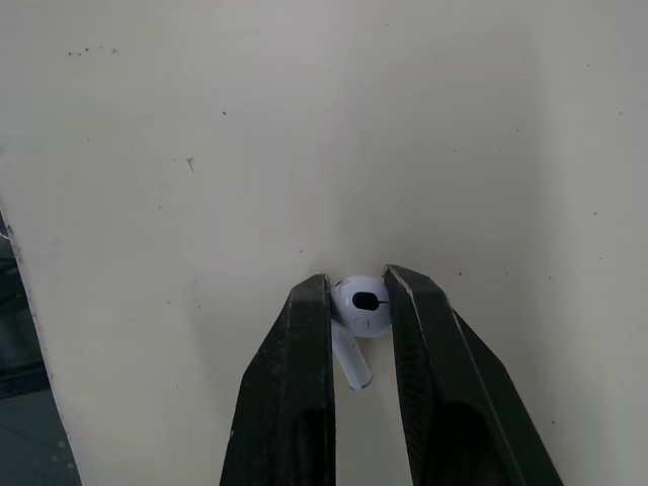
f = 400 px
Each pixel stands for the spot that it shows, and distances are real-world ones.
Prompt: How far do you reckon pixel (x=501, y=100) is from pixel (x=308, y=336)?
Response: 0.075 metres.

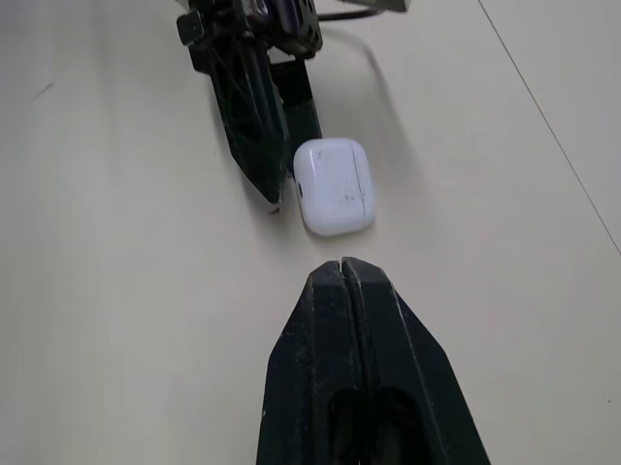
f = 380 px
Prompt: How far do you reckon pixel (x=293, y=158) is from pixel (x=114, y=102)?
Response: 0.114 metres.

